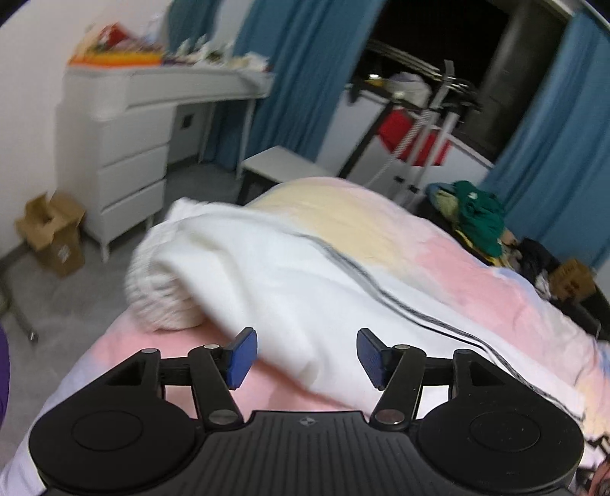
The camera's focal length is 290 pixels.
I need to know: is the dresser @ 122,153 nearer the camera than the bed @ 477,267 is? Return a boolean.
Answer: False
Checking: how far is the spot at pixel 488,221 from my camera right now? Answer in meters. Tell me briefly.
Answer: About 1.350 m.
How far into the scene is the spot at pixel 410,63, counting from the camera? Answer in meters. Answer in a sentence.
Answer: It's 1.667 m away.
